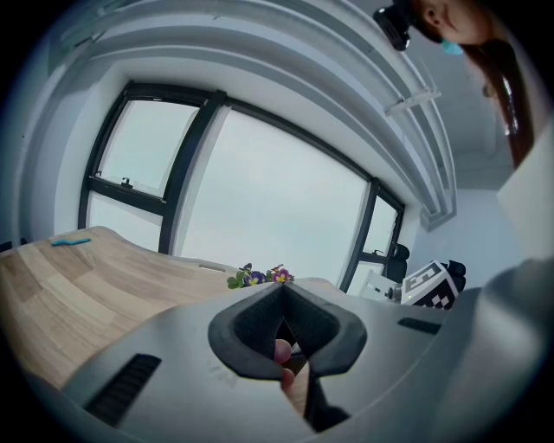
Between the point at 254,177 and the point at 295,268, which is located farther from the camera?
the point at 295,268

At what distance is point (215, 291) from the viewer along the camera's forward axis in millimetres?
384

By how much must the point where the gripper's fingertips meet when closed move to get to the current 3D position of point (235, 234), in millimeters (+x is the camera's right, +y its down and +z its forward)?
(-315, 60, 791)

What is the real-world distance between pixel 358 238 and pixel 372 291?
0.570 m

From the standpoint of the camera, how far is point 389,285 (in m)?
0.708

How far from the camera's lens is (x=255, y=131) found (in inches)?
33.96

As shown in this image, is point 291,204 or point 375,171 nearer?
point 291,204

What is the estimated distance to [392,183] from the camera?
45.48 inches

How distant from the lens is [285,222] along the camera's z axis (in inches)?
39.71

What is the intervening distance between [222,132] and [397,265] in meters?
1.866

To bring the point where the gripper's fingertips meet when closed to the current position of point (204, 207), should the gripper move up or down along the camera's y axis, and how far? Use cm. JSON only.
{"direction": "up", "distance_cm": 13.5}

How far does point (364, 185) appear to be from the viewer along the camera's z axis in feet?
4.141

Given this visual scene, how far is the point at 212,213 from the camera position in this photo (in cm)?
83.9

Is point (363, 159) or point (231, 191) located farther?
point (363, 159)

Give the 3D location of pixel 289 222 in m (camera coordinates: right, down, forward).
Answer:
(0.083, 0.029, 1.020)

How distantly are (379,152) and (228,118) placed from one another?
1.221m

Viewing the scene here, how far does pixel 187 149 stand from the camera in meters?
0.651

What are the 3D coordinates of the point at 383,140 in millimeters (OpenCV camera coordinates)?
(944, -709, 879)

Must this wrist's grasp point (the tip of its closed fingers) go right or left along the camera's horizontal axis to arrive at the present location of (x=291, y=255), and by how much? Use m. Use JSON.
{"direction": "right", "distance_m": 0.094}

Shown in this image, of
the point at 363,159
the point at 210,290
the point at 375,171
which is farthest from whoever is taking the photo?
the point at 375,171

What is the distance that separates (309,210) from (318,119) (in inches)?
27.33

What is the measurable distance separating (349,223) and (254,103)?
53.05 inches

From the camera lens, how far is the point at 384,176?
1107 mm

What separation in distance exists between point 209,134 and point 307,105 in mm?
678

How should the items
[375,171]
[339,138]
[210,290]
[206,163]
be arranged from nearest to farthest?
1. [210,290]
2. [206,163]
3. [339,138]
4. [375,171]

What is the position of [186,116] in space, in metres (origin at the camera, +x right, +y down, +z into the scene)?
(-0.648, -0.722, 0.657)

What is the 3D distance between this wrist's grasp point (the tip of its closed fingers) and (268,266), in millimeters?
956
